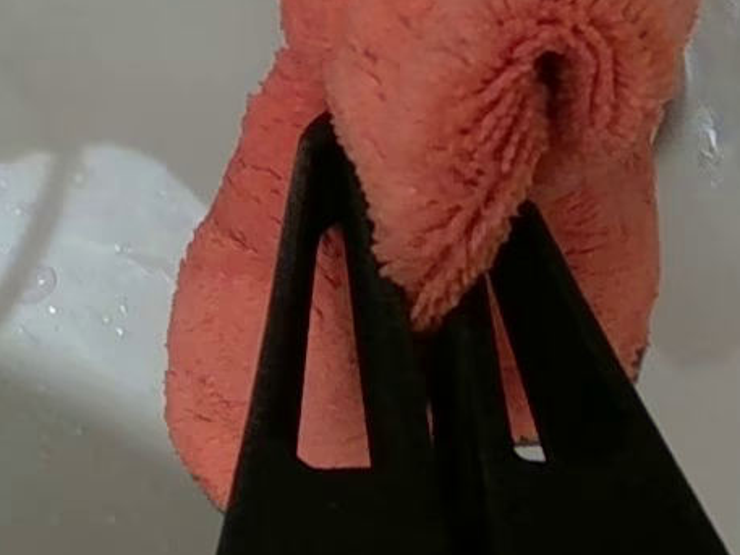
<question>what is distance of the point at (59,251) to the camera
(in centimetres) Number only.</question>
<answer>33.2</answer>
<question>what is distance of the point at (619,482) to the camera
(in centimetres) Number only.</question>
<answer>8.2</answer>
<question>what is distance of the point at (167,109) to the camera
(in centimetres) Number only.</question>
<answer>32.1</answer>
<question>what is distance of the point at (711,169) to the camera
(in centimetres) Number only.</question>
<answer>28.9</answer>
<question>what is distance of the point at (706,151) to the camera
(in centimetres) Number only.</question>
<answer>28.9</answer>
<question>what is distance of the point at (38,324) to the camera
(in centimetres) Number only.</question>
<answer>33.6</answer>
